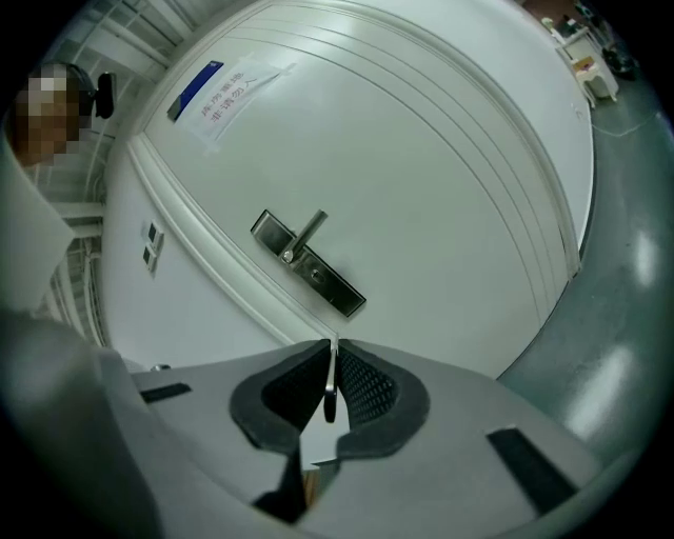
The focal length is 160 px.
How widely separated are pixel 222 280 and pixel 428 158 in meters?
0.610

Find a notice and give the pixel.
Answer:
(223,98)

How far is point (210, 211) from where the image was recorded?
0.367 m

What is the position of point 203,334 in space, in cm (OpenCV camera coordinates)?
(-48.9, 25.7, 45.4)

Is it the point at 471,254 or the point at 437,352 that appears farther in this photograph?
the point at 437,352

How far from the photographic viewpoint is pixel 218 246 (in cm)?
37.3

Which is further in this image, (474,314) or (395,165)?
(474,314)

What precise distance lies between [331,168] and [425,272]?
0.336 m

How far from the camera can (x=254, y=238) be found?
37.6 centimetres

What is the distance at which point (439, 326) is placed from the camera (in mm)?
392

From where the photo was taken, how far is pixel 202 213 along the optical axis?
0.366m

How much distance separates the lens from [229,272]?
1.239ft

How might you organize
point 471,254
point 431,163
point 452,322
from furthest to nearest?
point 452,322 > point 471,254 > point 431,163

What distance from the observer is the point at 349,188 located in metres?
0.339

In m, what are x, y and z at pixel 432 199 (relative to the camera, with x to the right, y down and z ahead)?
(0.226, -0.155, 0.330)

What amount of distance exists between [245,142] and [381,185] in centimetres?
37.0

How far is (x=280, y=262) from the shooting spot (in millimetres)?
385

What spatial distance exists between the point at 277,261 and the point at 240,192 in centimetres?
20.8
